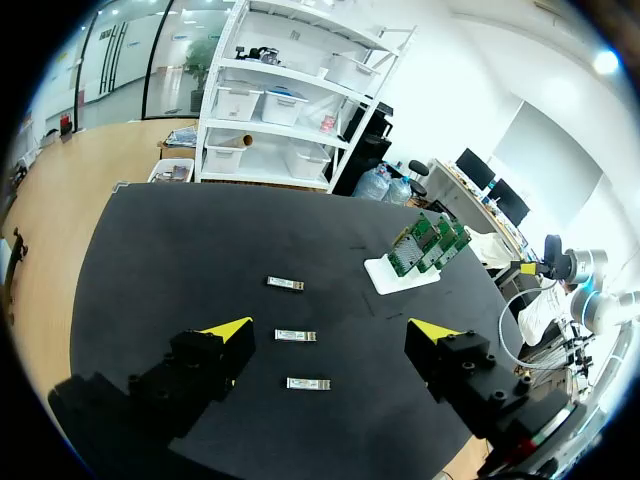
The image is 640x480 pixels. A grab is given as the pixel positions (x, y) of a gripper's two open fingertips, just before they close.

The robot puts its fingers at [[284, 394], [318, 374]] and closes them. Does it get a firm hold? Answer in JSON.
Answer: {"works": false, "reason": "slips"}

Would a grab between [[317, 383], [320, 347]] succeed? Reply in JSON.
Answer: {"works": false, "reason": "finger_hits_object"}

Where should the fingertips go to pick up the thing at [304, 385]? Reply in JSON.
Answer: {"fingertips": [[309, 372], [309, 397]]}

